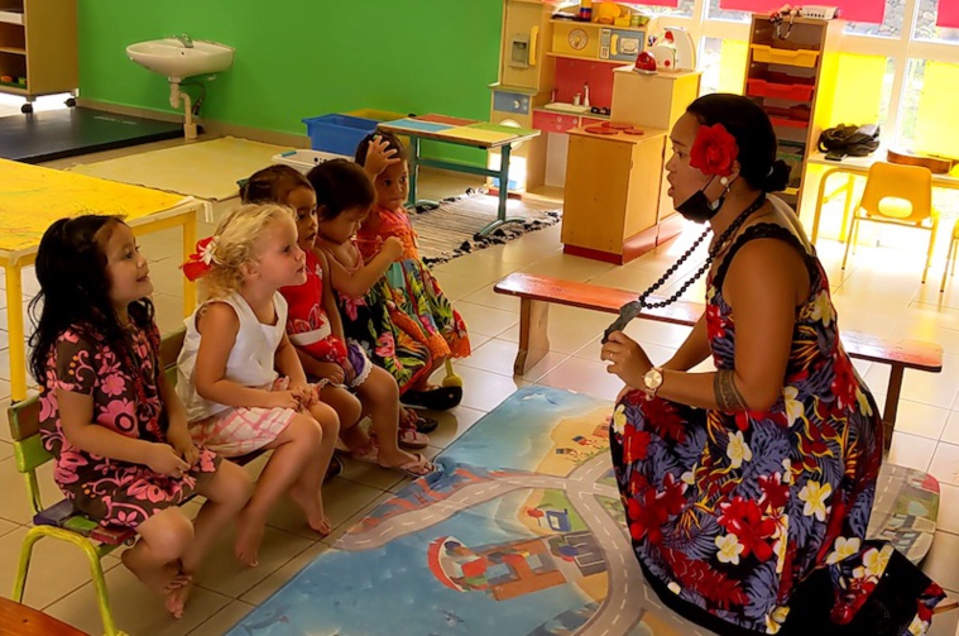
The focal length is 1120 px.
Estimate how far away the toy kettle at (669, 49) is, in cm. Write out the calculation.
Endpoints: (648, 50), (695, 50)
True size ≈ 25.2 cm
Size in pixels = 695 - 648 = 47 px
Depth = focal length × true size / size in pixels = 1120 × 25.2 / 47 = 600.5 cm
